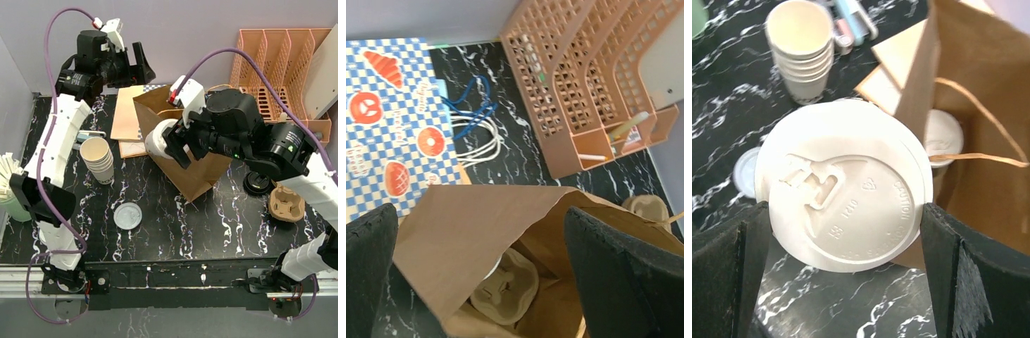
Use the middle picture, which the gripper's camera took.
Sideways, where's the checkered flat bag at (382,120) compared to the fingertips? No need to be exact. Reply in plain English.
=> 15 centimetres left, more or less.
Sideways, where's the pulp cup carrier at (511,285) compared to the fingertips? No need to be exact. Reply in plain English.
=> 5 centimetres right, more or less.
The pulp cup carrier at (511,285): how far in front of the fingers, along the direction the hand points? No need to be exact. Reply in plain English.
=> It's 9 centimetres.
Forward gap along the gripper's pointing direction between gripper tips and the checkered flat bag at (382,120)? No need to be exact. Reply in plain English.
=> 27 centimetres more.
